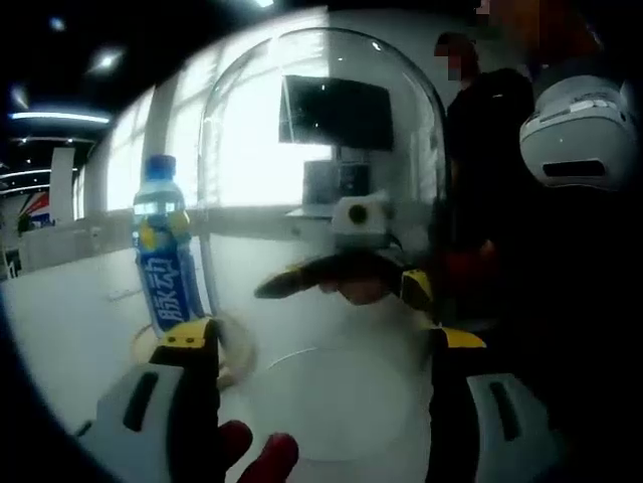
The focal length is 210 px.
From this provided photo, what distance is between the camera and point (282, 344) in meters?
0.23

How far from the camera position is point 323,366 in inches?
7.61

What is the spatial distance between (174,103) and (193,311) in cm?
286.1

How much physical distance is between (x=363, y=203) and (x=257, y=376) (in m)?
0.23

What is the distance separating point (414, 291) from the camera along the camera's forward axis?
15.6 centimetres

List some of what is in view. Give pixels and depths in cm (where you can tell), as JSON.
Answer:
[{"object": "blue Mizone bottle", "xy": [166, 252], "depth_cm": 15.6}, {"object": "tall clear glass cover", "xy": [263, 151]}, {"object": "white table", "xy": [70, 322]}, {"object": "dark monitor", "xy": [337, 113]}]

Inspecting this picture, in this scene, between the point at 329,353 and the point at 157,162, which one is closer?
the point at 157,162

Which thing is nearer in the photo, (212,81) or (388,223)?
(388,223)

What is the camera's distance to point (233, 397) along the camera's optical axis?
13.7 cm

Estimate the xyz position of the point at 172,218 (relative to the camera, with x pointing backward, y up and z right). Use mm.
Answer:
(-159, 14, -142)

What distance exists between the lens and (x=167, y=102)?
175.3 centimetres

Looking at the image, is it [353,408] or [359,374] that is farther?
[359,374]

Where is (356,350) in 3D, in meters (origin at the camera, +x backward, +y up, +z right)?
(-0.219, -0.135, 0.035)

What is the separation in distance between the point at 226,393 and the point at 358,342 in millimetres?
163

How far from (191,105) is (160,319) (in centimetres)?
248.5

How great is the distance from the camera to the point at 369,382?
0.544 ft

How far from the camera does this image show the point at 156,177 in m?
0.15

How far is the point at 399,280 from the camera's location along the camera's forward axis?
0.604ft
